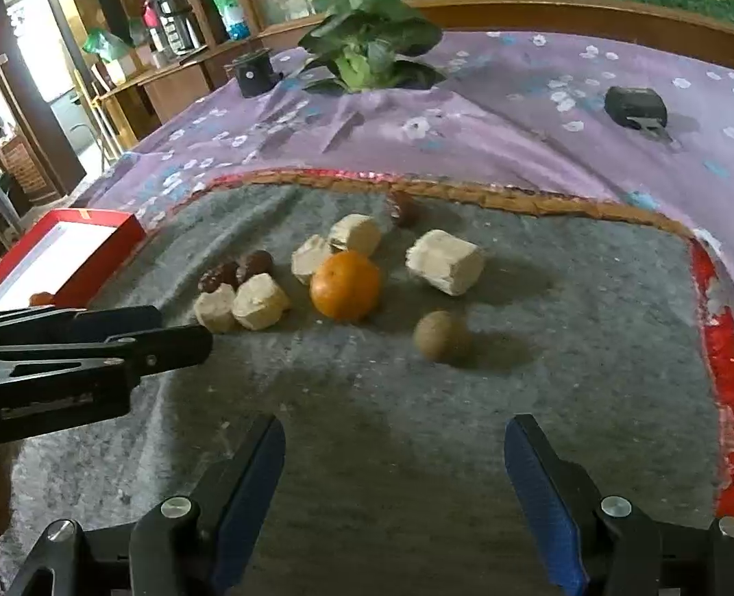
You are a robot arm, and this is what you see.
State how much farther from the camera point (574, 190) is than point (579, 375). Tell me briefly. About 0.078 metres further away.
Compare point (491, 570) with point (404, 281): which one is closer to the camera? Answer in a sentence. The nearer one is point (491, 570).
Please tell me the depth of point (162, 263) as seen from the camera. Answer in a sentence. Its depth is about 0.292 metres.
